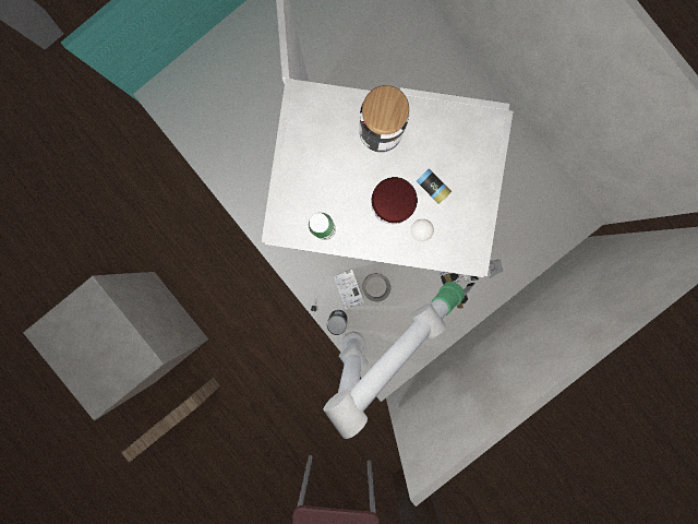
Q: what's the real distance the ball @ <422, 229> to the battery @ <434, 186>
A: 8.5 centimetres
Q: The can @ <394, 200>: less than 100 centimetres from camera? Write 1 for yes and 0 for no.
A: 1
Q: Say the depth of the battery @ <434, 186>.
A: 59.9 centimetres
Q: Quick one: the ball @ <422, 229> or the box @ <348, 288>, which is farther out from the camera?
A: the box
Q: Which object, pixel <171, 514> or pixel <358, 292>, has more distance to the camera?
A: pixel <171, 514>
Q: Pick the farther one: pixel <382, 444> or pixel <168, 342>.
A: pixel <382, 444>
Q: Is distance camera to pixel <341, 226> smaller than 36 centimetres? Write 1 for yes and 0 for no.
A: 0
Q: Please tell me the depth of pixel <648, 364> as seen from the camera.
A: 208.3 centimetres
